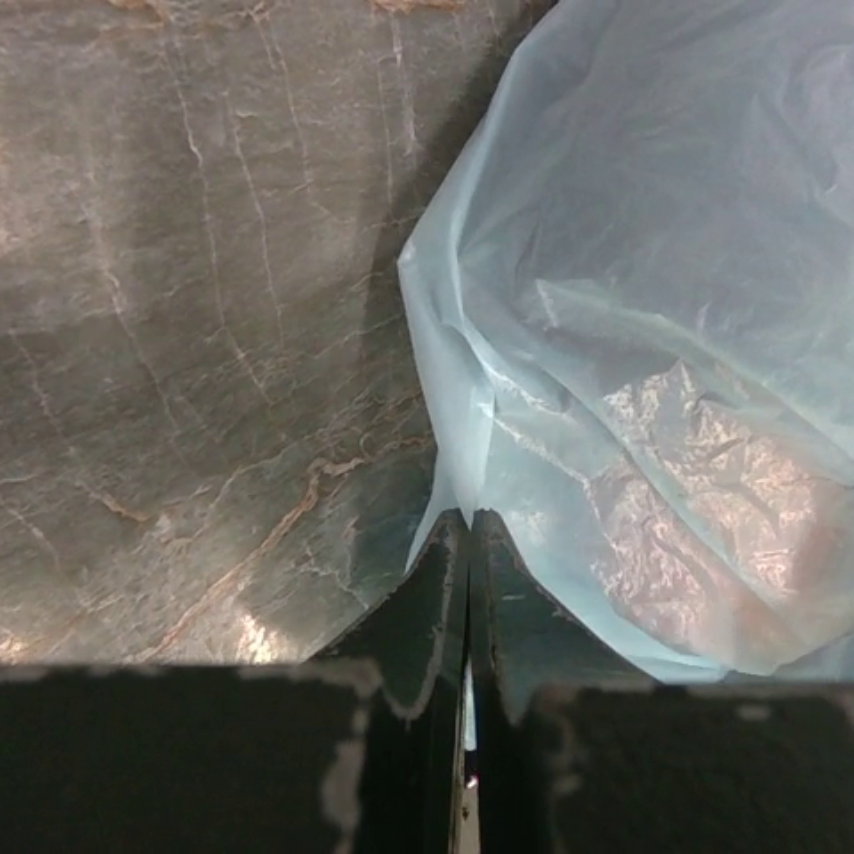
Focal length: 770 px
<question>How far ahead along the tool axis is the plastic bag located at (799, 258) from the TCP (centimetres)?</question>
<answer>4.2</answer>
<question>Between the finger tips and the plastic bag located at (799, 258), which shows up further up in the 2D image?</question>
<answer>the plastic bag located at (799, 258)</answer>
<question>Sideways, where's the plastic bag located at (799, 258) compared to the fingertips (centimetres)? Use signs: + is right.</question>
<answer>6.6</answer>
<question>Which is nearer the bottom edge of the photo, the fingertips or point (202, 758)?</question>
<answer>point (202, 758)</answer>
